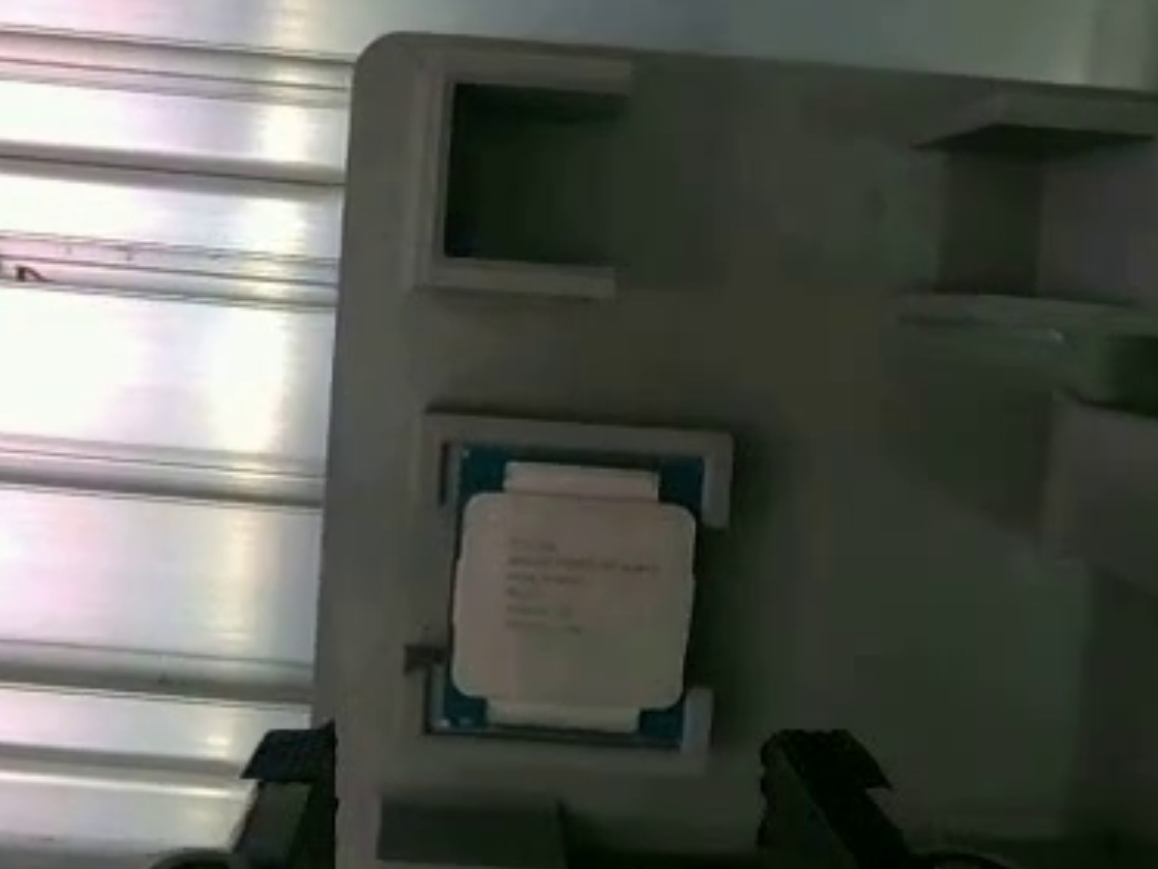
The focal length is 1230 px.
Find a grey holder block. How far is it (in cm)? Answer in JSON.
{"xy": [1063, 190], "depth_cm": 22.9}
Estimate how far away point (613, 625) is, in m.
0.224
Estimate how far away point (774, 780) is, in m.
0.139
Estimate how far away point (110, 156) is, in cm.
24.0
